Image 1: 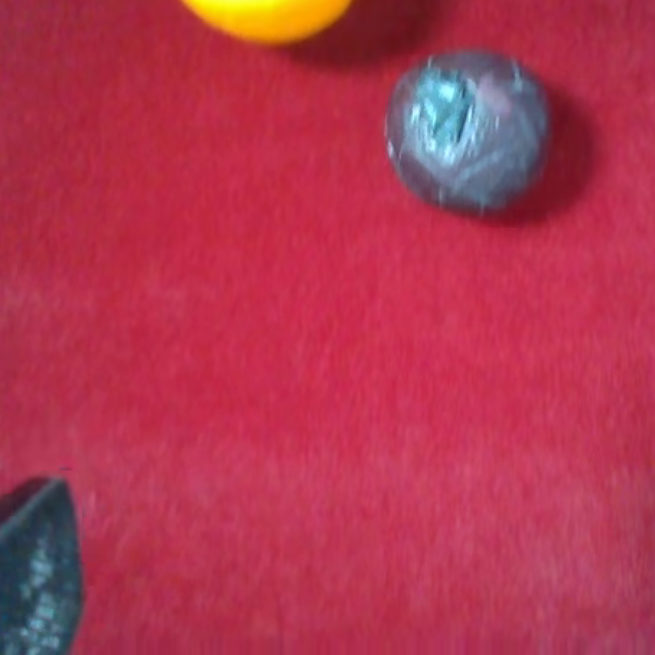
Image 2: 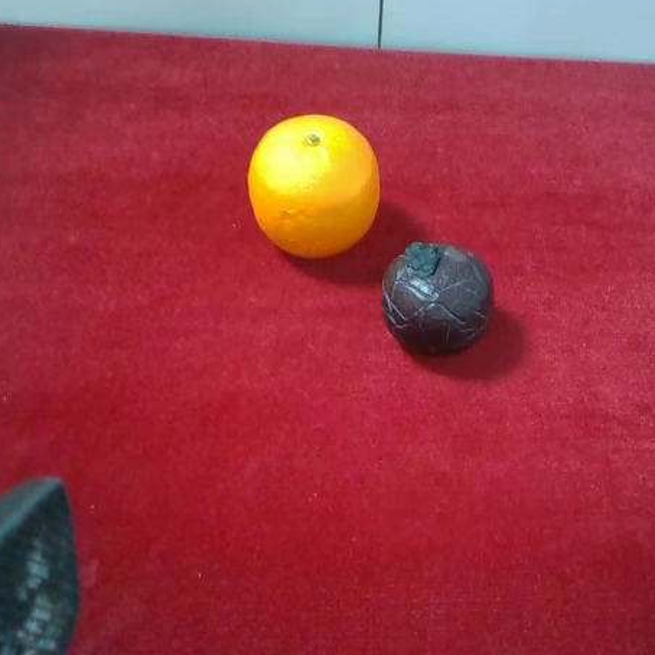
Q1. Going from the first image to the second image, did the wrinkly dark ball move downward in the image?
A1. yes

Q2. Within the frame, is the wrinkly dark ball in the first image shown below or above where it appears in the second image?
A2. above

